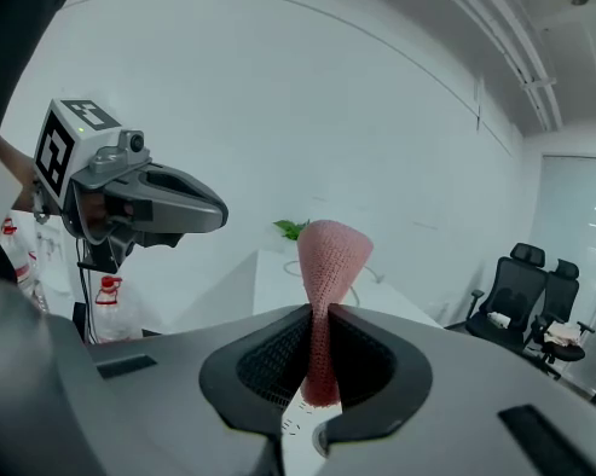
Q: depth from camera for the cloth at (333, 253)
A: Roughly 12.1cm from the viewpoint.
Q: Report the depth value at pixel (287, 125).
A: Depth: 78.0cm.
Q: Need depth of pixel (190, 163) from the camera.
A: Approximately 76.4cm.
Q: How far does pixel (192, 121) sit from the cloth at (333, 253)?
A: I'd say 95.2cm.
